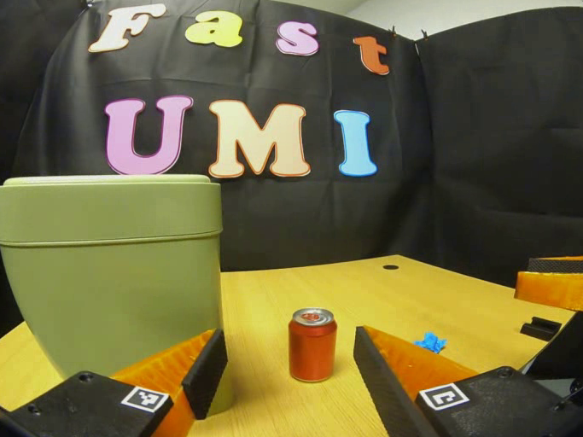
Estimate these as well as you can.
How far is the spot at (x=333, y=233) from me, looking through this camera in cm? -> It's about 90.6 cm away.
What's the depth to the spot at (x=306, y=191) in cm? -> Roughly 86.8 cm from the viewpoint.
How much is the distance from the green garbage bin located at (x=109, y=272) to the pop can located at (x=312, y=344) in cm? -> I get 22.6 cm.
